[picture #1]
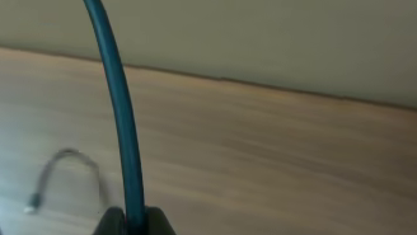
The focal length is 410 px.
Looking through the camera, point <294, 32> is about 51.8 cm away.
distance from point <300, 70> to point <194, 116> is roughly 15.4 cm
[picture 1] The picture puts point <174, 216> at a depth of 51.1 cm.
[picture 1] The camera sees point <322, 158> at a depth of 55.8 cm.
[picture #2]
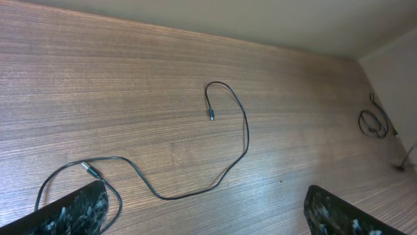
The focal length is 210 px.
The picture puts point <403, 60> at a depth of 84.6 cm.
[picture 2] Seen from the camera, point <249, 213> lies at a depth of 41.5 cm.
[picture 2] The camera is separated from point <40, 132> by 31.1 cm.
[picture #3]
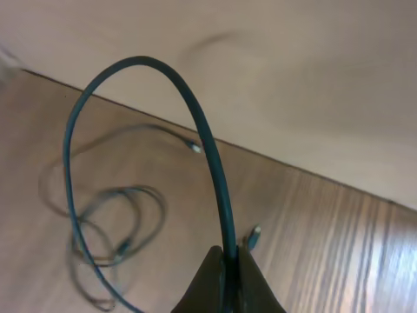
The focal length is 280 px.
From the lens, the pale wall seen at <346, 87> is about 21.4 cm away.
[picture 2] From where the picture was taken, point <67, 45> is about 37.8 cm away.
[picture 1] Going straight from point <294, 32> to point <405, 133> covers 19.9 cm.
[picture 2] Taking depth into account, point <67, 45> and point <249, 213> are 46.3 cm apart.
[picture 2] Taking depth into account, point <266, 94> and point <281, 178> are 22.1 cm apart.
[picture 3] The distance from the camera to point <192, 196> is 41.2 cm.
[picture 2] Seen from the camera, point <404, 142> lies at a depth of 84.9 cm.
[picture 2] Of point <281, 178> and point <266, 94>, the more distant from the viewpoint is point <266, 94>.
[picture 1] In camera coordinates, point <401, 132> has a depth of 58.1 cm.
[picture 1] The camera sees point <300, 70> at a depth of 57.8 cm.
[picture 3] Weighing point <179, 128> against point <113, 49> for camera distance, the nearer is point <113, 49>.
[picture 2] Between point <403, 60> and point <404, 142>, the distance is 33.3 cm.
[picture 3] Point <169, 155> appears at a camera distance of 43.5 cm.
